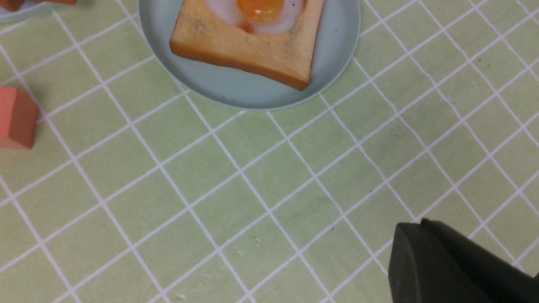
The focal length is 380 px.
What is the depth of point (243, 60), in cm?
31.2
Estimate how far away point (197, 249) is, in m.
0.290
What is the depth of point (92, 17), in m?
0.328
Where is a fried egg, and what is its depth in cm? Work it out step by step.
Position in the image: (270, 15)
Endpoints: (218, 17), (297, 17)
Apparent span = 297 - 218 = 79 px
Physical span ~ 6.6 cm
Depth = focal length * physical span / apparent span = 380 * 6.6 / 79 = 31.7 cm
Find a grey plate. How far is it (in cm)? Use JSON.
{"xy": [242, 89], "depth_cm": 32.7}
